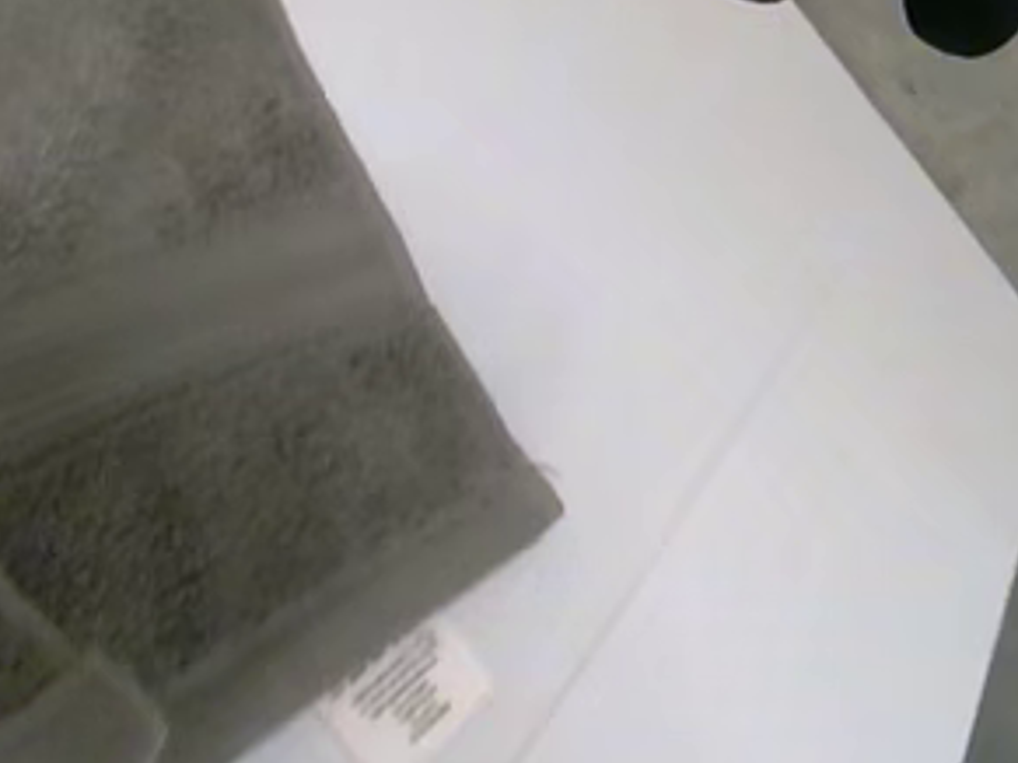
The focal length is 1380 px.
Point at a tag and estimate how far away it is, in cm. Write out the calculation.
Position in the image: (407, 708)
Edge pixels: (371, 662), (441, 740)
Span in pixels = √((441 − 371)² + (740 − 662)²) = 105 px
Physical span ≈ 2.3 cm
Distance from the camera = focal length × physical span / span in pixels = 1380 × 2.3 / 105 = 30.2 cm
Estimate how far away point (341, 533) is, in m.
0.315
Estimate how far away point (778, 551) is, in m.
0.421
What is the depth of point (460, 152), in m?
0.416
